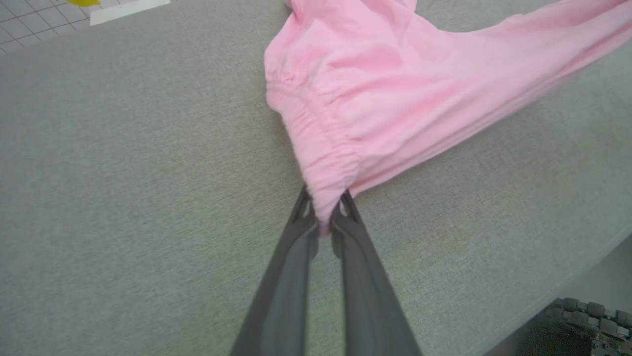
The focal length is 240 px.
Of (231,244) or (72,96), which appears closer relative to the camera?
(231,244)

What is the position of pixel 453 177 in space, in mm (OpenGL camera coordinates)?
(119, -7, -208)

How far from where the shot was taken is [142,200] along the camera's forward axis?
18.6cm

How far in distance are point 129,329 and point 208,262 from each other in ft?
0.219

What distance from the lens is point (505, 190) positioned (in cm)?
20.9

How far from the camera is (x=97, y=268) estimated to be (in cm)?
16.7

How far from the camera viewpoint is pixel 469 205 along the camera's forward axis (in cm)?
20.1

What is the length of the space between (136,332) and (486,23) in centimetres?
46.4

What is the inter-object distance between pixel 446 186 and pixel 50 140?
1.163 feet

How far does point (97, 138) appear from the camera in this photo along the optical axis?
206mm

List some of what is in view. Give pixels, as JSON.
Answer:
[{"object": "gathered elastic waistband", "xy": [316, 143]}]

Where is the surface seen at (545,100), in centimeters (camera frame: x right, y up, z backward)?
(24.4, 7.2, -24.5)

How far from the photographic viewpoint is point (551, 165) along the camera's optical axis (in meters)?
0.222

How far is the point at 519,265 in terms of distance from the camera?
193mm

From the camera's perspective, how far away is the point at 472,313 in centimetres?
17.9

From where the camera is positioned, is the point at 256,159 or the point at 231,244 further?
the point at 256,159

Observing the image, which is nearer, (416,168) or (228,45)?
(416,168)

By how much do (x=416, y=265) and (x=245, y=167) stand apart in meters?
0.156
